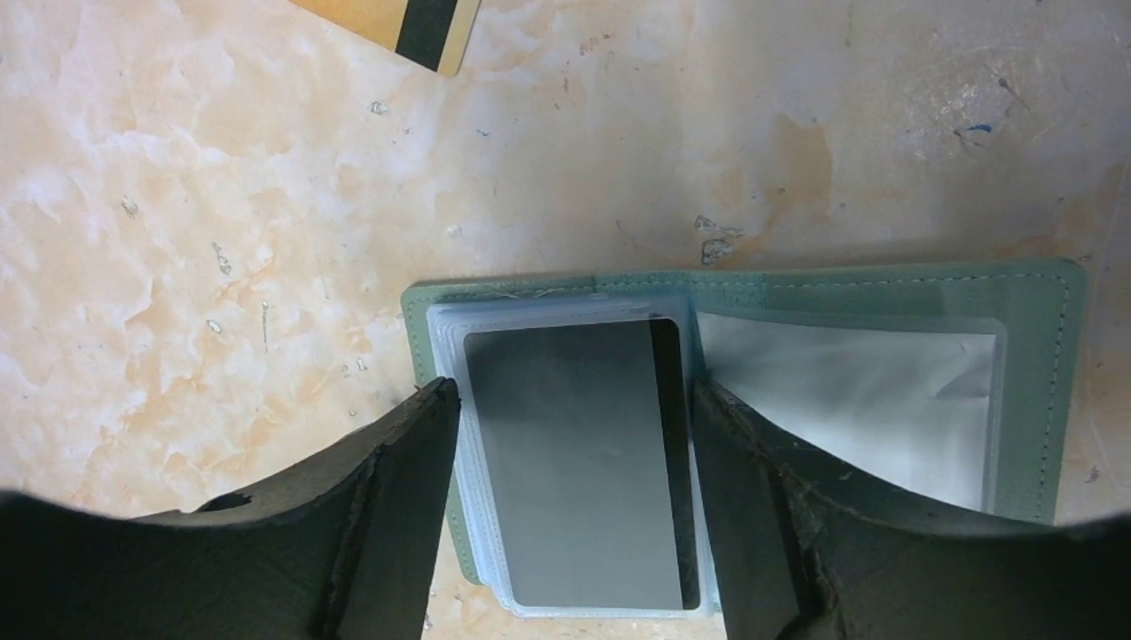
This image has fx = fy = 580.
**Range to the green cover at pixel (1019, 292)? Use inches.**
About 4.9 in

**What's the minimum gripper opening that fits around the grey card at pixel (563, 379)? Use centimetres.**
About 5.1 cm

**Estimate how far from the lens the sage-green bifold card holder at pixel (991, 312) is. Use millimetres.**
About 126 mm

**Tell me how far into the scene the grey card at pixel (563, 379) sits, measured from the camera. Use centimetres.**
About 14.9 cm

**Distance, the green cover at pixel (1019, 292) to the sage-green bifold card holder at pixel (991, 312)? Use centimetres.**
About 0.7 cm

